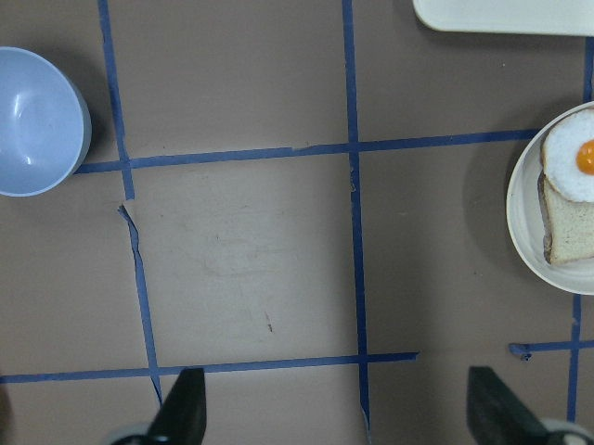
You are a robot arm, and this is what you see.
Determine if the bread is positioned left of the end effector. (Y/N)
N.
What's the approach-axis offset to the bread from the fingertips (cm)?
Approx. 28.7 centimeters.
